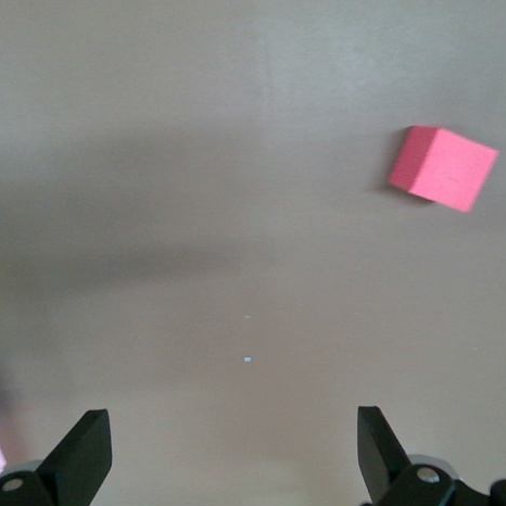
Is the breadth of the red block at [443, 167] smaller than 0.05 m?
Nope

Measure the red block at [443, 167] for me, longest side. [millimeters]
85 mm

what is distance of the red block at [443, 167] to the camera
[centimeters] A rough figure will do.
37 cm

